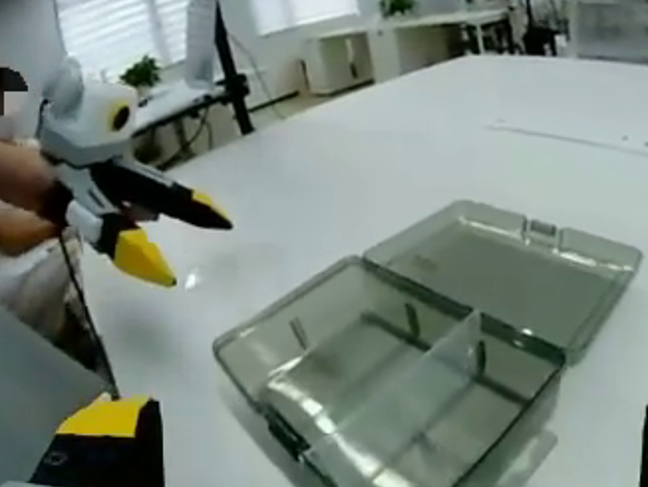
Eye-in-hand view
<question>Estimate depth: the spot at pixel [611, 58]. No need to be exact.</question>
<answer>155 centimeters, roughly.</answer>
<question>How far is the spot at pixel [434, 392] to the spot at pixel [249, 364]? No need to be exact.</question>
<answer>About 12 centimeters, straight-line.</answer>
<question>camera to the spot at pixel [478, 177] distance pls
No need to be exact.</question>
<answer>Roughly 45 centimeters.</answer>
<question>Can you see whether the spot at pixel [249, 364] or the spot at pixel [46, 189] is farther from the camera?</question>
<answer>Probably the spot at pixel [46, 189].</answer>
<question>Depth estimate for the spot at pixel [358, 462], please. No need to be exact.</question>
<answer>It's roughly 20 centimeters from the lens.</answer>
